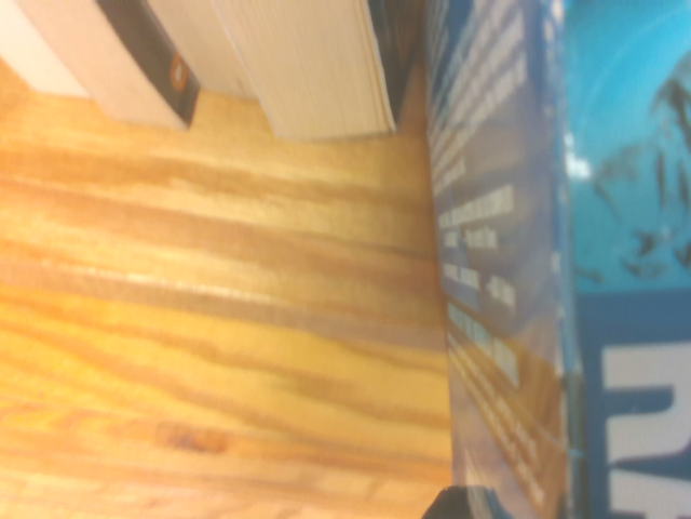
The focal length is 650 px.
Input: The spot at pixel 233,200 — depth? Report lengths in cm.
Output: Roughly 16.7 cm.
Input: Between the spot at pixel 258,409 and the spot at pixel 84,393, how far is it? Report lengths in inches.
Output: Roughly 4.6 in.
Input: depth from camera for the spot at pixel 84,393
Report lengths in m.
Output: Roughly 0.446 m.
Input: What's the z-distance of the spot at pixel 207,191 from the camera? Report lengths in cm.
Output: Roughly 16.6 cm.
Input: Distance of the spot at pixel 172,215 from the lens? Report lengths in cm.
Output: Roughly 16.2 cm.
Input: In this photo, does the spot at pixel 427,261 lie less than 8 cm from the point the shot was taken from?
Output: No.
